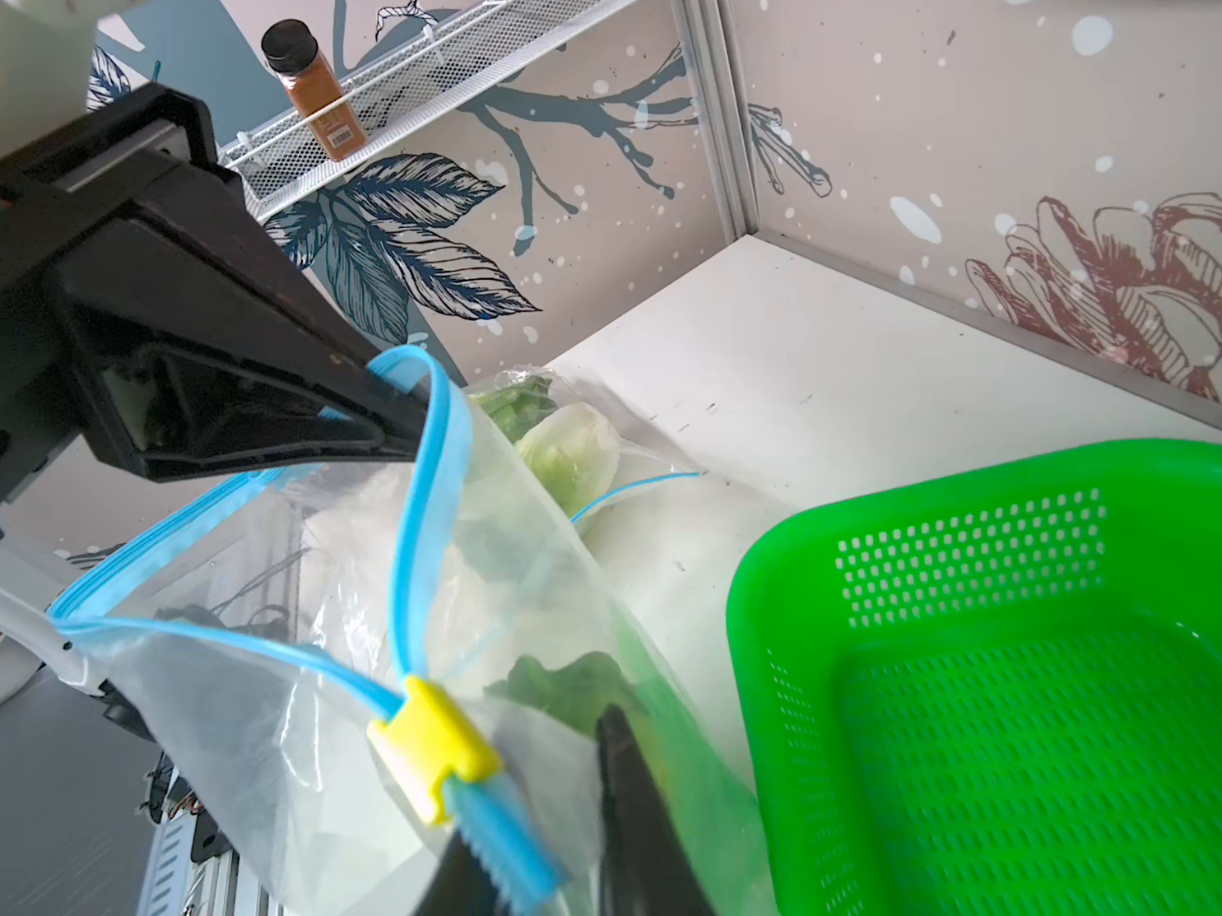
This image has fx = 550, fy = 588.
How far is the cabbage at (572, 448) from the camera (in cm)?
47.0
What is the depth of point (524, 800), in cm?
7.2
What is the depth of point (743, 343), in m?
0.615
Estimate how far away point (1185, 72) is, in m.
0.342
